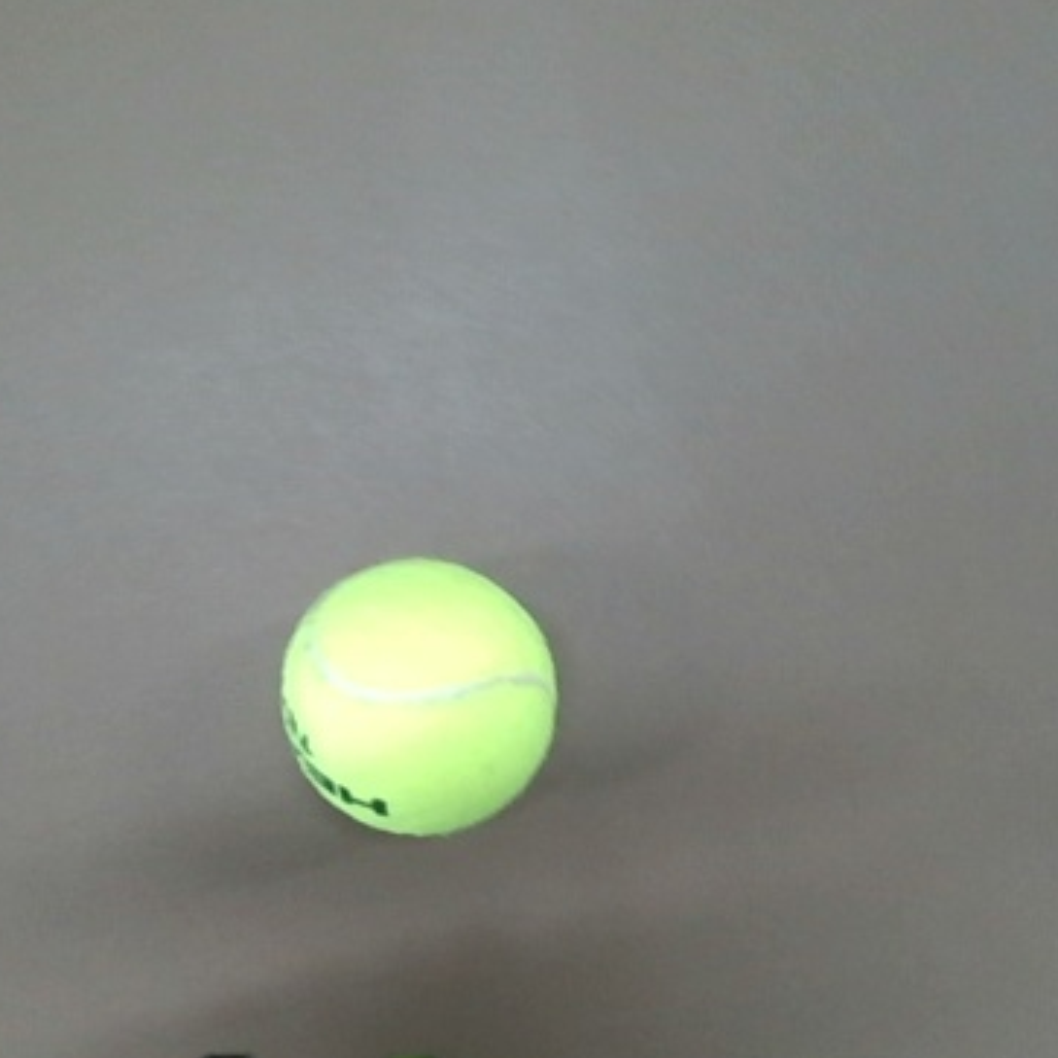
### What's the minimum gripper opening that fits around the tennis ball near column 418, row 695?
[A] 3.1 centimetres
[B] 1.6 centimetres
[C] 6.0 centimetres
C

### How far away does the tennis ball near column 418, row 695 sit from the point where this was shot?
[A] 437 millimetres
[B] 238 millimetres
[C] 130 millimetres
B

